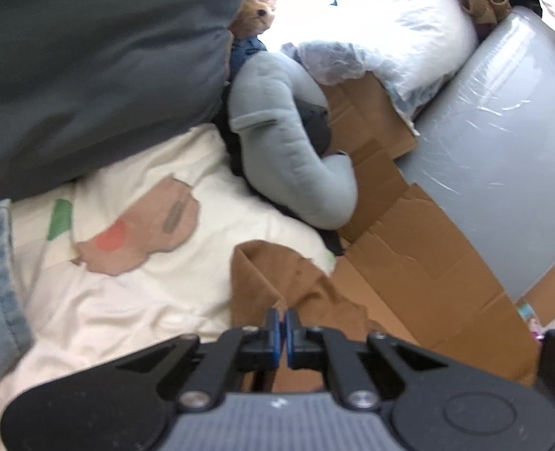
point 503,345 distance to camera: 43.0 cm.
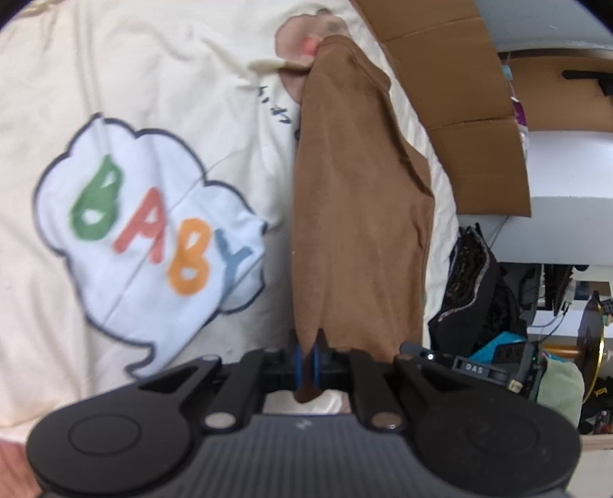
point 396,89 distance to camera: 40.5 cm.
